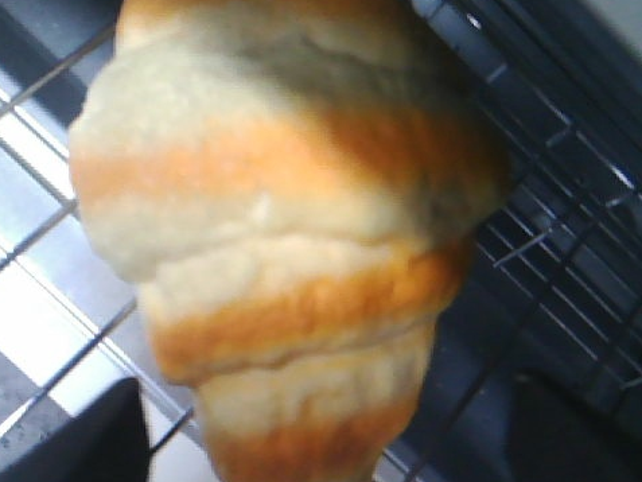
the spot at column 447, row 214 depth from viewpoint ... 11.1 centimetres
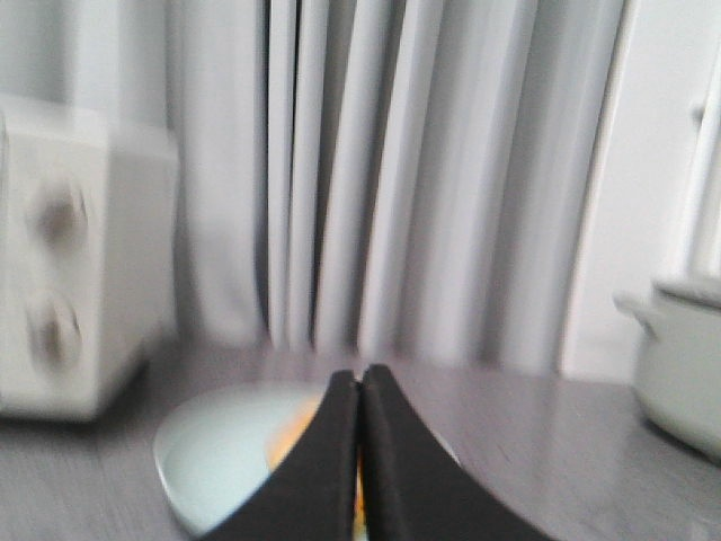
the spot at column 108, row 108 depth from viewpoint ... 62.1 centimetres
